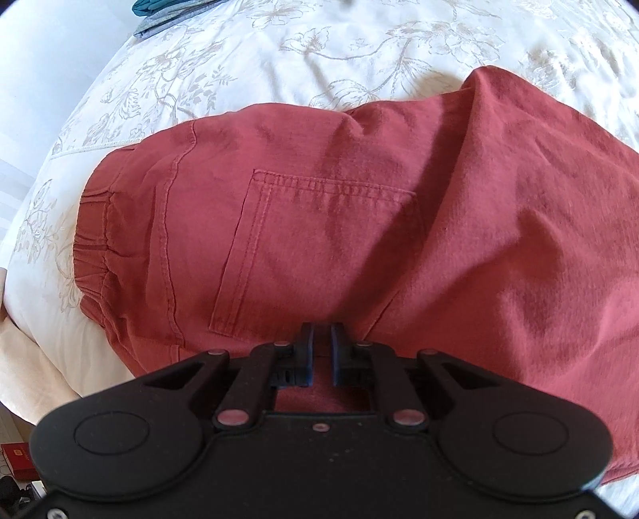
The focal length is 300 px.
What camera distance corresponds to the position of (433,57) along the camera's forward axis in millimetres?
176

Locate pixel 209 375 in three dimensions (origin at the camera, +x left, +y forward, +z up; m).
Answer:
(0.032, 0.076, -0.033)

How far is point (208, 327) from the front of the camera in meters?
0.153

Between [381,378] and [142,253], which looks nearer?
[381,378]

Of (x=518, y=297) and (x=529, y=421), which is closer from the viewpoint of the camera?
(x=529, y=421)

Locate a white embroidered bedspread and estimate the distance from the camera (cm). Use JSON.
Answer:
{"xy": [239, 60], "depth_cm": 22.4}

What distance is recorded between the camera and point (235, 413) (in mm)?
60

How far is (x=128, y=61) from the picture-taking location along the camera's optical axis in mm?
325

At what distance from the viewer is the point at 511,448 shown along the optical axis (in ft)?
0.140

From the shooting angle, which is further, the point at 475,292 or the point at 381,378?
the point at 475,292

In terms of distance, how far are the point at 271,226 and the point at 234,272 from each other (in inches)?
1.24

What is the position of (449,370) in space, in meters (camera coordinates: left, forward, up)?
(-0.040, 0.084, -0.035)

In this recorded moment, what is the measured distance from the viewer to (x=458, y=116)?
0.485 feet

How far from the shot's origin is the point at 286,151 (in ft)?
0.542

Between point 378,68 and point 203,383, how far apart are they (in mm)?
220

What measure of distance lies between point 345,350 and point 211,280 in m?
0.088

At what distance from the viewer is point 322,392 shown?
0.419 ft

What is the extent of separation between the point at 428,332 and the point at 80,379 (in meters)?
0.290
